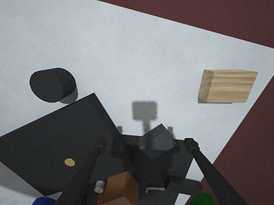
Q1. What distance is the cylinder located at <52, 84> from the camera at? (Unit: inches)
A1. 6.4

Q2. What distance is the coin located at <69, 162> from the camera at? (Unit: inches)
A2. 9.0

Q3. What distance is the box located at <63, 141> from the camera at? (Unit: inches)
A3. 8.3

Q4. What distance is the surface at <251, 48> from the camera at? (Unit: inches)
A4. 6.9

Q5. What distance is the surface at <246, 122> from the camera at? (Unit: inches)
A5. 42.2

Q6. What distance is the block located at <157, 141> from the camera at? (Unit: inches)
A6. 8.2

